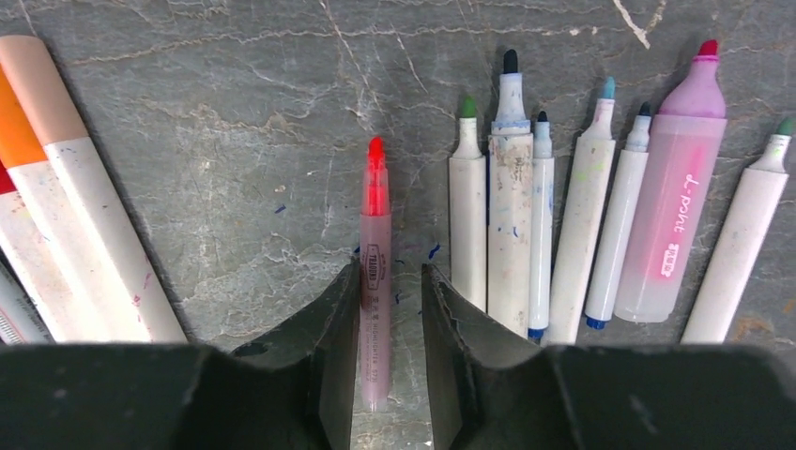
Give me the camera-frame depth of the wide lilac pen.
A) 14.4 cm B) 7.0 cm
A
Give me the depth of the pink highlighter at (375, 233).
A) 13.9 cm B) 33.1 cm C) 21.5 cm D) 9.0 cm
A
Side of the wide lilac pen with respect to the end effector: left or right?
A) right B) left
A
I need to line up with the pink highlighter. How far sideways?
left 0.5 cm
